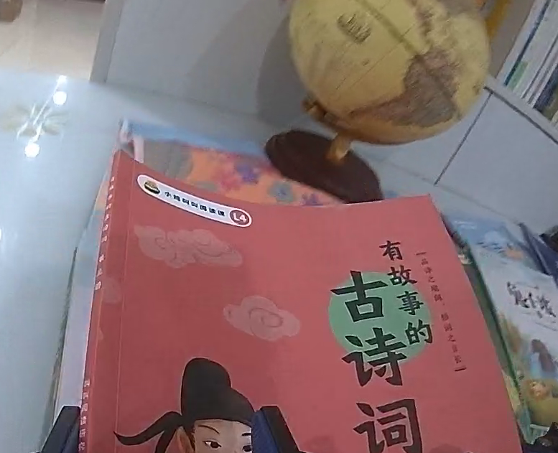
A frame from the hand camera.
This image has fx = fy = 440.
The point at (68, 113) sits 38.7cm from the camera.
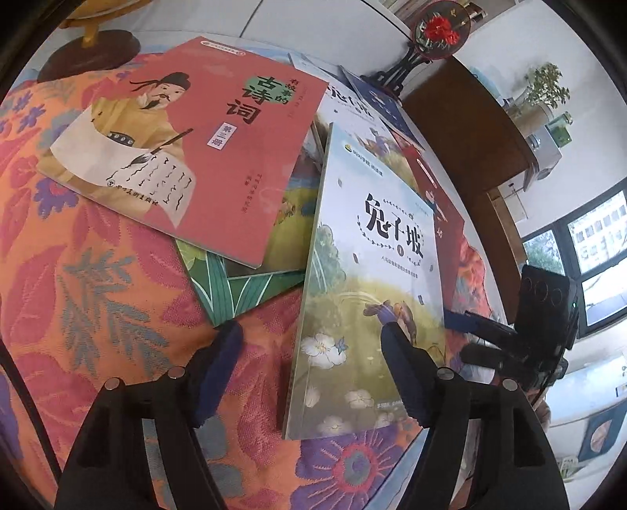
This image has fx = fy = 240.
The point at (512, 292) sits 46.5cm from the camera.
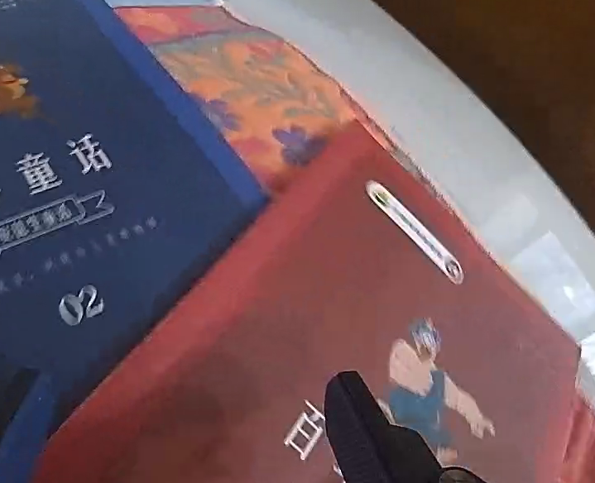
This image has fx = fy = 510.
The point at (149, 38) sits 22.2cm from the camera.
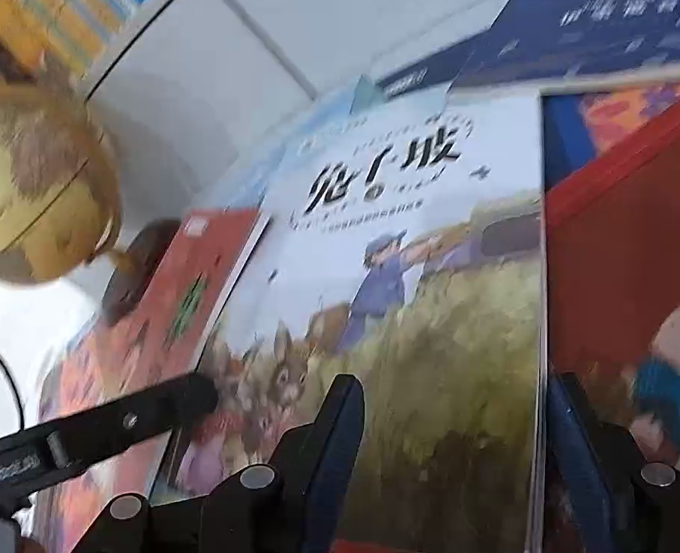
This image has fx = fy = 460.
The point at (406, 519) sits 12.1cm from the camera.
